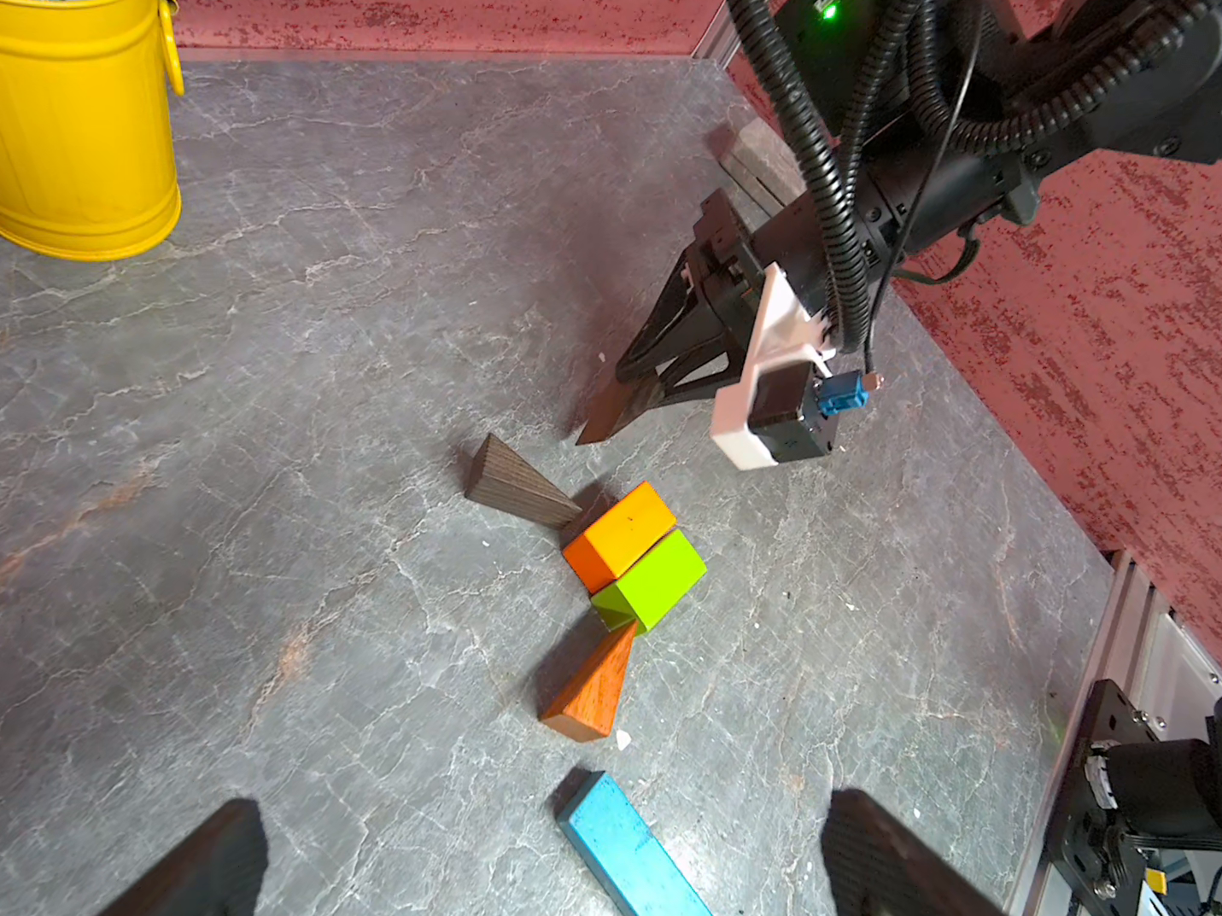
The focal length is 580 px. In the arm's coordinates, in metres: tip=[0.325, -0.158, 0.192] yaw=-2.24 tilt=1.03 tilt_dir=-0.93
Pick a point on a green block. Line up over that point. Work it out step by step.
Green block: pixel (668, 570)
Going straight down, the gripper lands at: (375, 833)
Offset right in the image ≈ 0.140 m
Offset up in the image ≈ 0.121 m
Image right, in the arm's axes = (cos(yaw), sin(yaw)) = (cos(-2.24), sin(-2.24)) = (-0.620, -0.784)
Image up, in the arm's axes = (-sin(yaw), cos(yaw)) = (0.784, -0.620)
Move = offset right · image right + offset up · image up = 0.140 · (-0.620, -0.784) + 0.121 · (0.784, -0.620) = (0.008, -0.185) m
New position = tip + move = (0.325, -0.158) + (0.008, -0.185) = (0.333, -0.343) m
Length of the move = √(0.008² + (-0.185)²) = 0.185 m
Lined up to begin with (within 0.02 m)? 0.185 ≥ 0.02, so no
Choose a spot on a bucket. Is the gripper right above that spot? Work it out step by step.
Bucket: pixel (36, 86)
Going straight down, the gripper lands at: (375, 833)
Offset right in the image ≈ -0.173 m
Offset up in the image ≈ 0.234 m
Image right, in the arm's axes = (cos(yaw), sin(yaw)) = (cos(-2.24), sin(-2.24)) = (-0.620, -0.784)
Image up, in the arm's axes = (-sin(yaw), cos(yaw)) = (0.784, -0.620)
Move = offset right · image right + offset up · image up = -0.173 · (-0.620, -0.784) + 0.234 · (0.784, -0.620) = (0.291, -0.009) m
New position = tip + move = (0.325, -0.158) + (0.291, -0.009) = (0.616, -0.167) m
Length of the move = √(0.291² + (-0.009)²) = 0.291 m
Lined up (within 0.02 m)? 0.291 ≥ 0.02, so no
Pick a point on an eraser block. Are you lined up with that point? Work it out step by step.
Eraser block: pixel (668, 915)
Going straight down, the gripper lands at: (375, 833)
Offset right in the image ≈ 0.134 m
Offset up in the image ≈ -0.031 m
Image right, in the arm's axes = (cos(yaw), sin(yaw)) = (cos(-2.24), sin(-2.24)) = (-0.620, -0.784)
Image up, in the arm's axes = (-sin(yaw), cos(yaw)) = (0.784, -0.620)
Move = offset right · image right + offset up · image up = 0.134 · (-0.620, -0.784) + (-0.031) · (0.784, -0.620) = (-0.107, -0.086) m
New position = tip + move = (0.325, -0.158) + (-0.107, -0.086) = (0.218, -0.244) m
Length of the move = √((-0.107)² + (-0.086)²) = 0.137 m
Lined up (within 0.02 m)? 0.137 ≥ 0.02, so no
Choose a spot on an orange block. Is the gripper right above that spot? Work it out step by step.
Orange block: pixel (640, 520)
Going straight down, the gripper lands at: (375, 833)
Offset right in the image ≈ 0.123 m
Offset up in the image ≈ 0.147 m
Image right, in the arm's axes = (cos(yaw), sin(yaw)) = (cos(-2.24), sin(-2.24)) = (-0.620, -0.784)
Image up, in the arm's axes = (-sin(yaw), cos(yaw)) = (0.784, -0.620)
Move = offset right · image right + offset up · image up = 0.123 · (-0.620, -0.784) + 0.147 · (0.784, -0.620) = (0.039, -0.188) m
New position = tip + move = (0.325, -0.158) + (0.039, -0.188) = (0.364, -0.346) m
Length of the move = √(0.039² + (-0.188)²) = 0.192 m
Lined up (within 0.02 m)? 0.192 ≥ 0.02, so no
